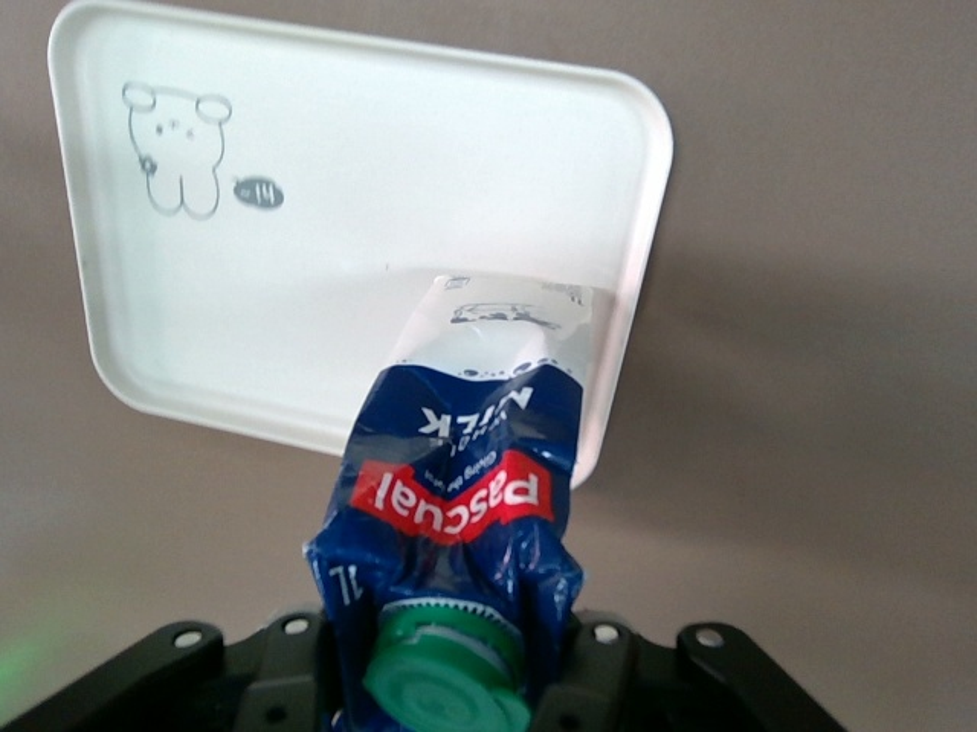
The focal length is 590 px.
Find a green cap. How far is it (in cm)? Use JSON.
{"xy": [446, 670], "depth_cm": 10.0}
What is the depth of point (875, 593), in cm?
33.8
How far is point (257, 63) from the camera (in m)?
0.28
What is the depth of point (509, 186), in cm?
28.6
